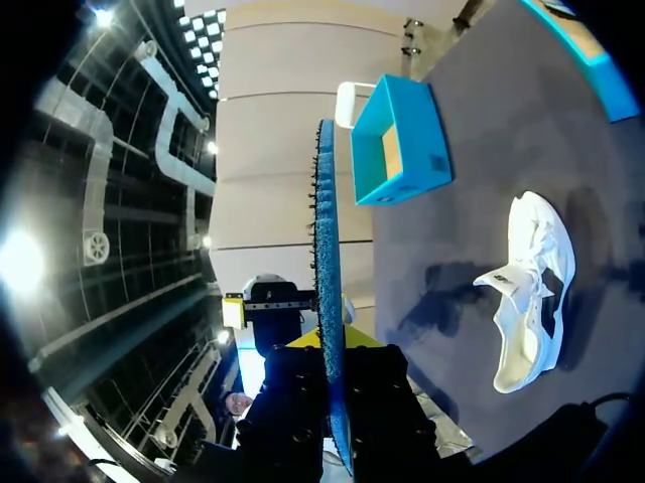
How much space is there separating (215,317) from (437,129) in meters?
6.51

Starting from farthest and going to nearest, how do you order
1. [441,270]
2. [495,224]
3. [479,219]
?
[441,270] → [479,219] → [495,224]

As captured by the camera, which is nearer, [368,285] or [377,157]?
[377,157]

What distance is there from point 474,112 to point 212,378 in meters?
6.86

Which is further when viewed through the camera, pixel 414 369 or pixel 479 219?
pixel 414 369

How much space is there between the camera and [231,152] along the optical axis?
1.64 meters

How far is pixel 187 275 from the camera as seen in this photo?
458.8 cm

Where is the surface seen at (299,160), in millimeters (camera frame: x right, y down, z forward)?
(-336, -793, 1800)

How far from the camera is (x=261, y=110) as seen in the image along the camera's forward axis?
5.081ft

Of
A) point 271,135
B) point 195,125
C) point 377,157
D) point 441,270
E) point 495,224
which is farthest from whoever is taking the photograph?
point 195,125

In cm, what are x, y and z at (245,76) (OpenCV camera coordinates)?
(-83.6, -156.3, 133.6)

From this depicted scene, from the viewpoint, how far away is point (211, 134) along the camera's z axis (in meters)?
4.63

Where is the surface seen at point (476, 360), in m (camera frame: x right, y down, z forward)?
(0.314, 0.256, 0.352)

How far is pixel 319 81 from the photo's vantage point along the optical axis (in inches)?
59.49

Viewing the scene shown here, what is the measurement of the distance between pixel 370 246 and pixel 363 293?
47.9 centimetres

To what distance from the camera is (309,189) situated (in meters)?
1.82

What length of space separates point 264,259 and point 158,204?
13.135ft

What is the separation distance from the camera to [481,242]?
1.194ft

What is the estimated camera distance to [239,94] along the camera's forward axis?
1.42 metres

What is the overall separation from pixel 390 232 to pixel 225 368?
6.15 metres

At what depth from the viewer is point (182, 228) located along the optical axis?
448.6 centimetres

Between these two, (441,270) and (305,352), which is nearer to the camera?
(305,352)

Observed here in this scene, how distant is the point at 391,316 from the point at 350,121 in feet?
5.25
